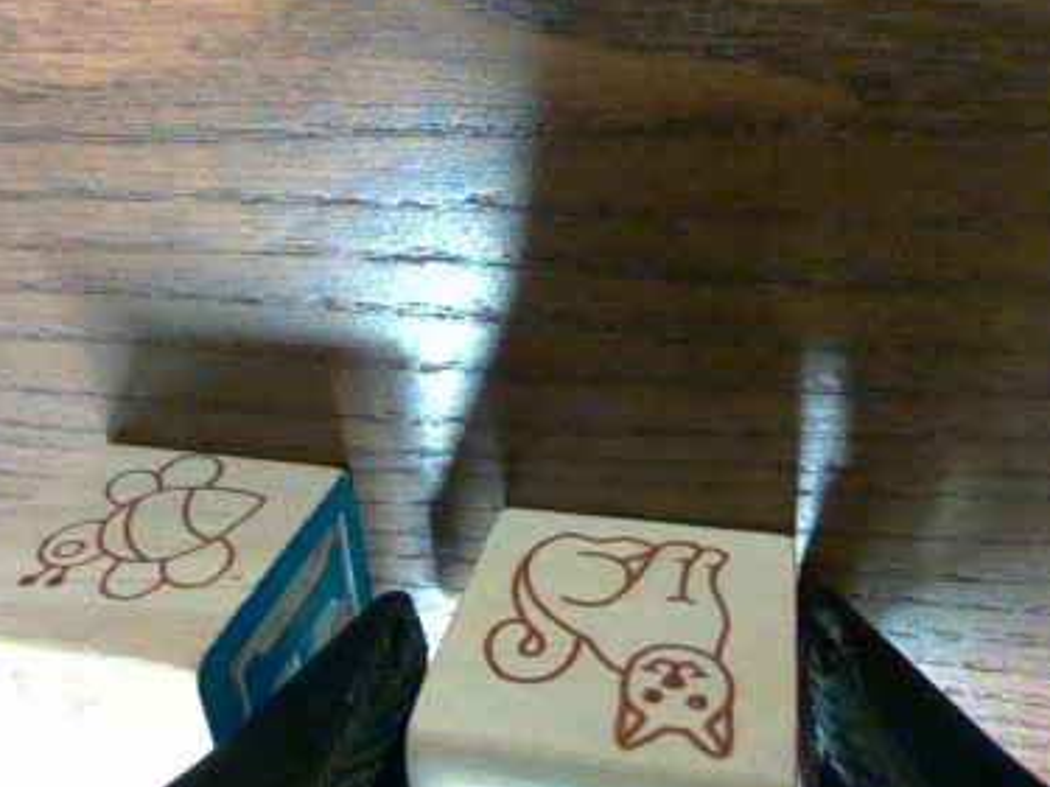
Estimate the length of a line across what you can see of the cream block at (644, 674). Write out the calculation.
Actual size ≈ 3.0 cm
Opposite edges: (429, 674), (793, 674)
Size in the image = 793 - 429 = 364 px
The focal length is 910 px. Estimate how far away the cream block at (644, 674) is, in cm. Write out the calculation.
Depth = focal length × actual size / size in the image = 910 × 3.0 / 364 = 7.5 cm
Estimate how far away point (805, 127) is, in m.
0.07
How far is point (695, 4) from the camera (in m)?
0.07
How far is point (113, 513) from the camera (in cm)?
9.1
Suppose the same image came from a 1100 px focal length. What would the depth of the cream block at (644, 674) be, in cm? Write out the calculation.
Depth = focal length × actual size / size in the image = 1100 × 3.0 / 364 = 9.1 cm
